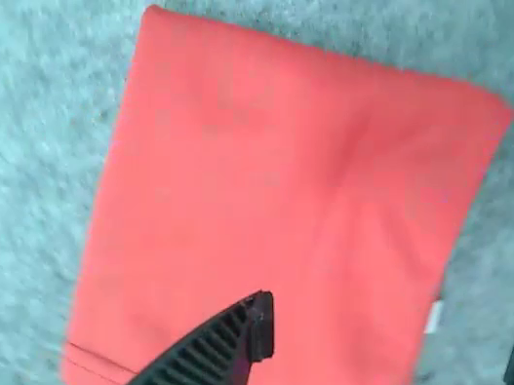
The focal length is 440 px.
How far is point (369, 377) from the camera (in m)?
0.204
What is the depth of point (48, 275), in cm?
22.9
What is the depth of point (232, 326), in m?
0.115
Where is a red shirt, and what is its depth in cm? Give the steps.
Pixel: (287, 213)
Edges: (95, 207), (435, 298)
Size in pixels = √((435 − 95)² + (298 − 207)²) = 352 px
Physical size ≈ 16.1 cm
Distance = focal length × physical size / size in pixels = 440 × 16.1 / 352 = 20.1 cm
